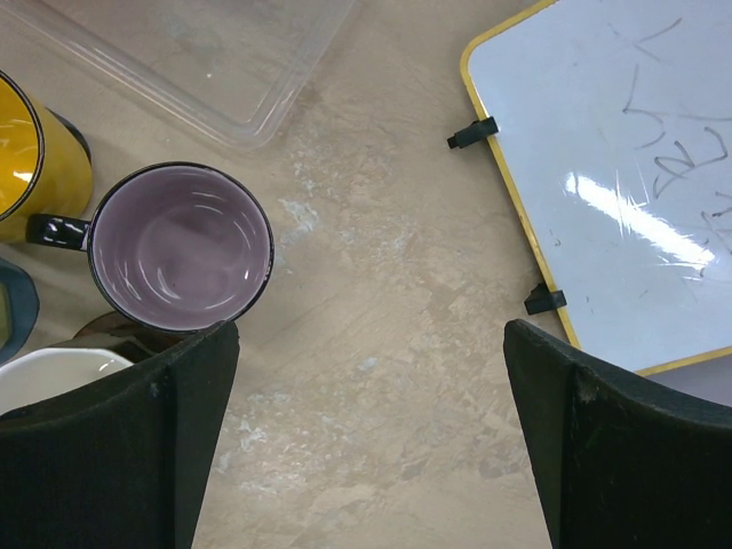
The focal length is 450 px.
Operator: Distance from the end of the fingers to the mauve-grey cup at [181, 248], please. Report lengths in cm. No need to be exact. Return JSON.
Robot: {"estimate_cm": 21}
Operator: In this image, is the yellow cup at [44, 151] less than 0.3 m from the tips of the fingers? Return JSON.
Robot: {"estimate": true}
